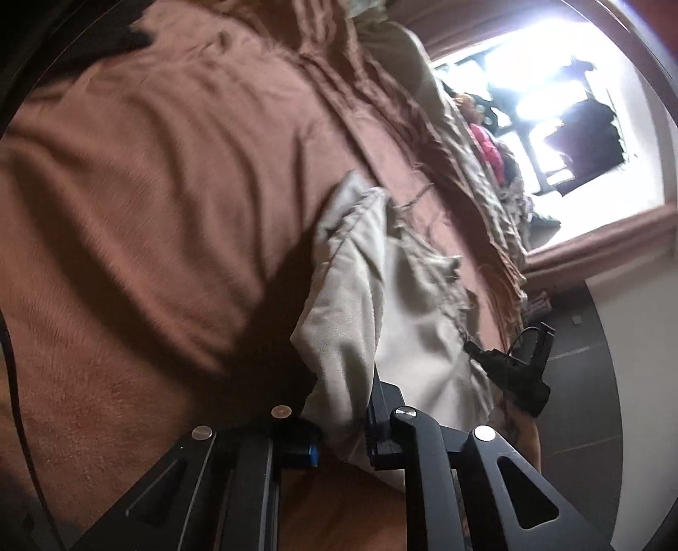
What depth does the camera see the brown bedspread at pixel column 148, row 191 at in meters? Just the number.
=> 0.123
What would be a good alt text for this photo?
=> A black gripper holds a piece of pale fabric above a reddish-brown cloth surface.
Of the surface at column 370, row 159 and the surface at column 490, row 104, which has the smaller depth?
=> surface at column 370, row 159
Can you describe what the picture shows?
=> A wide-angle view shows a black two-jaw gripper at a light-coloured cloth lying on rumpled brown fabric, with a bright window and another black device in the background.
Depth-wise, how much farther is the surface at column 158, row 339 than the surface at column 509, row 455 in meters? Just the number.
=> 0.056
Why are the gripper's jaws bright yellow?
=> They aren't yellow; the gripper's jaws are black.
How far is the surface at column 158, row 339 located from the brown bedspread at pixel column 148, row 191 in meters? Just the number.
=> 0.094
